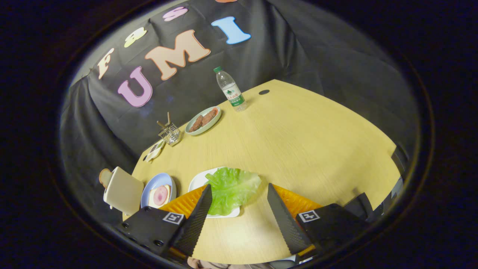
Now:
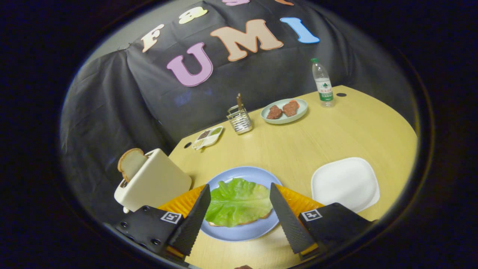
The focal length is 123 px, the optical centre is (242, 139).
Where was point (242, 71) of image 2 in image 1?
[176, 86]
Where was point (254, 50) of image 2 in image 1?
[183, 64]
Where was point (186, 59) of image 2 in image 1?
[131, 83]
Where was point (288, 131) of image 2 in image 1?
[198, 141]
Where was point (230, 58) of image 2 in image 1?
[162, 77]
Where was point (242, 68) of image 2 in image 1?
[176, 83]
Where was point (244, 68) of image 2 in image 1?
[178, 83]
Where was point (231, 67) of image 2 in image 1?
[166, 84]
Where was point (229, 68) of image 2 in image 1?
[165, 86]
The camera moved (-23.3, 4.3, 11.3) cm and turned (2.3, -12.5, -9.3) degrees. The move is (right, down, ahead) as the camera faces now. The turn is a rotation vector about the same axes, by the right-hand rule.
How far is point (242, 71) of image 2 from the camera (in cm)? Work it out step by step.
Same point in image 1: (176, 86)
Lens distortion: too large to triangulate
Estimated depth ≈ 64.8 cm
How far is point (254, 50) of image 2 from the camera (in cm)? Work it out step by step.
Same point in image 1: (183, 64)
Lens distortion: too large to triangulate
Estimated depth ≈ 54.8 cm
